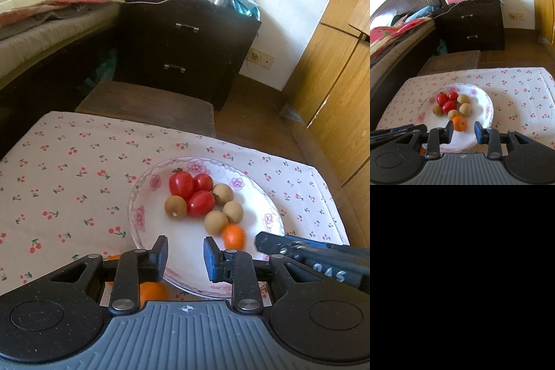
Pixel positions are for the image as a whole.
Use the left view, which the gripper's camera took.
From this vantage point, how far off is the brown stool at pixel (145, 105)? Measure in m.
about 0.400 m
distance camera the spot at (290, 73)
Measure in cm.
about 112.6 cm
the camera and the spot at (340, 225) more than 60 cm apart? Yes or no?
no
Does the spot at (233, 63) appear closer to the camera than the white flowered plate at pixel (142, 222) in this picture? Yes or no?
no
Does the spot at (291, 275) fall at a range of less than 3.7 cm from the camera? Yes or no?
no
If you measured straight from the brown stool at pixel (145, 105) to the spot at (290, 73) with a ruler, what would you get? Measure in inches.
about 47.1 in
